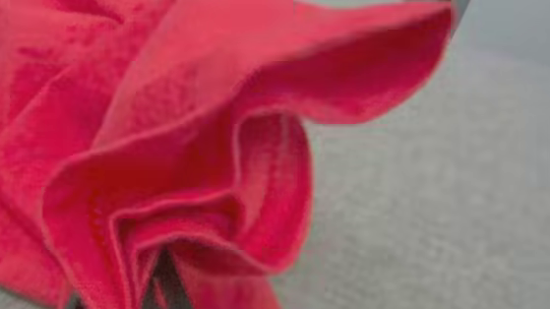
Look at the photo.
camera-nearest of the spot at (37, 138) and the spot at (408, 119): The spot at (37, 138).
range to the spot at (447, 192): 21.4cm.
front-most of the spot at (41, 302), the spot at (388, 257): The spot at (41, 302).
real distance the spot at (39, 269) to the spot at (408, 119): 18.2cm.
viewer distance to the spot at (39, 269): 13.6cm.
